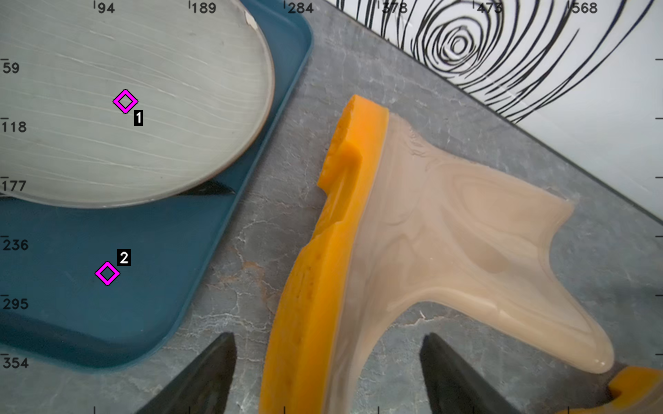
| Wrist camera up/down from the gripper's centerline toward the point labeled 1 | up |
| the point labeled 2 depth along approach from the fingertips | 5 centimeters |
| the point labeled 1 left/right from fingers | 15 centimeters left |
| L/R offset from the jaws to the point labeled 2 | 14 centimeters left |
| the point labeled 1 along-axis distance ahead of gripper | 12 centimeters |
